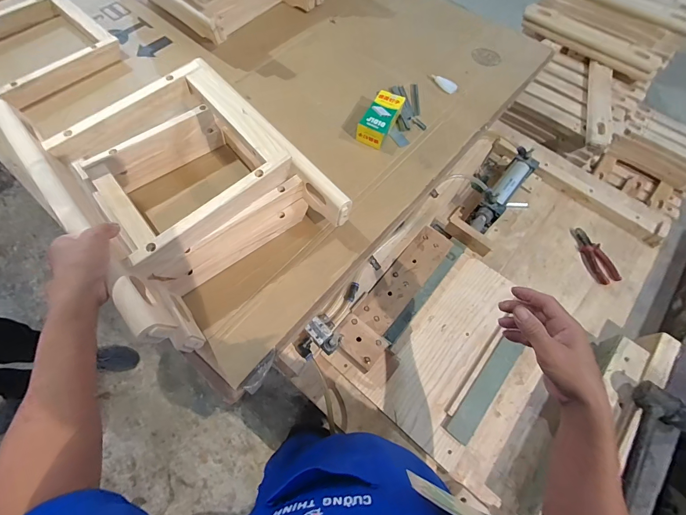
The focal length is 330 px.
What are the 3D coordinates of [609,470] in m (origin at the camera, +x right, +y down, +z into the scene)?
(0.305, 0.243, 0.386)

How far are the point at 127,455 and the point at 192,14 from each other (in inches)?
59.88

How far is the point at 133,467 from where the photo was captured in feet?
4.117

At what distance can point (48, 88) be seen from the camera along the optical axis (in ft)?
2.396

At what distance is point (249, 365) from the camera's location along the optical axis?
0.543m

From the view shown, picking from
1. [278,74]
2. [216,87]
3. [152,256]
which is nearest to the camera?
[152,256]

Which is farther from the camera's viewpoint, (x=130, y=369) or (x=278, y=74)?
(x=130, y=369)

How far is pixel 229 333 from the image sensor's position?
22.08 inches

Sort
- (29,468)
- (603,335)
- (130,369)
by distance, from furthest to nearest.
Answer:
1. (130,369)
2. (603,335)
3. (29,468)

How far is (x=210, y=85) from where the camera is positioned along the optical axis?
576mm

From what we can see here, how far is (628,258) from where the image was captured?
862 mm

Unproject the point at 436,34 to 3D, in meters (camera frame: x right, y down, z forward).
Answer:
(0.253, -0.610, 0.901)

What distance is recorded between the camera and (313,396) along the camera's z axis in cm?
68.3

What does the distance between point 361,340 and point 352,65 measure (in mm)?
711

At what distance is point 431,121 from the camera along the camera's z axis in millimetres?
810

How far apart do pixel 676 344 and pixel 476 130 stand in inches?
23.95

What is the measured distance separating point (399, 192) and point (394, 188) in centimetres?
1.6

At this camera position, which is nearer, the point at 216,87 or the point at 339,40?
the point at 216,87

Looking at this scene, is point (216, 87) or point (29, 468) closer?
point (29, 468)

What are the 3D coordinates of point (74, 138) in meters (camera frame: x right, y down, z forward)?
(-0.448, -0.199, 0.537)

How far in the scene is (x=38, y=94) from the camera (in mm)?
715

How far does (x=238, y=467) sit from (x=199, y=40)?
1478mm

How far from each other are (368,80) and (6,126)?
73.9 cm
